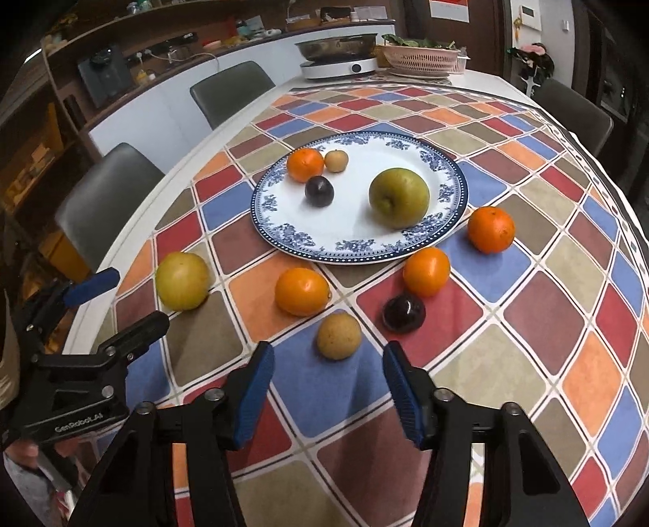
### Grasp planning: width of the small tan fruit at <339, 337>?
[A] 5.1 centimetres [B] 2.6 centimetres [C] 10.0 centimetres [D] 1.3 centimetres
B

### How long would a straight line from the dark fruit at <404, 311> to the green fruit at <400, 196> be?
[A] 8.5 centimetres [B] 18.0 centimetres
A

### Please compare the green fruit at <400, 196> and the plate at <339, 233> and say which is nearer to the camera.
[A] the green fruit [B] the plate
A

